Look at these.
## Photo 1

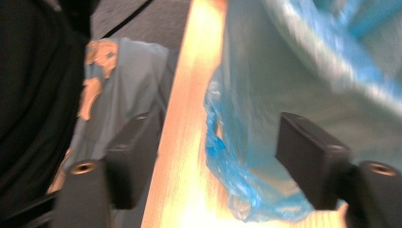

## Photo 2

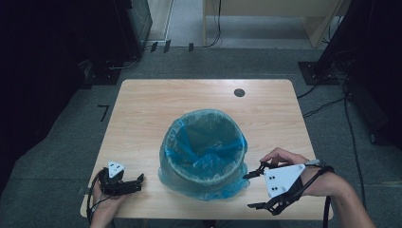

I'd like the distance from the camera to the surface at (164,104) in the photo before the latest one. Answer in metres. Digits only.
0.405

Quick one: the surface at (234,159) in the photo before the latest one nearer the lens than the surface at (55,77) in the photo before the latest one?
yes

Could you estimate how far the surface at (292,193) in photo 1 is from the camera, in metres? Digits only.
0.230

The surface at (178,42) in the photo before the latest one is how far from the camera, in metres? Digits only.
1.108

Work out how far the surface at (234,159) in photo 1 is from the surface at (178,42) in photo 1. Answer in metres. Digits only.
0.972

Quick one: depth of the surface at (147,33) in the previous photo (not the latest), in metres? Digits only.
1.110

